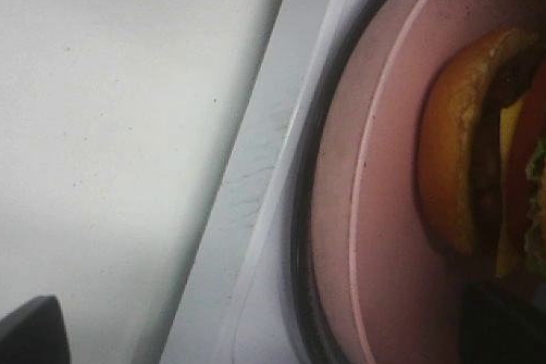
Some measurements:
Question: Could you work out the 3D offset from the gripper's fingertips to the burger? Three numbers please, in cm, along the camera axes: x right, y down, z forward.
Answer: 9.8, -4.5, 9.2

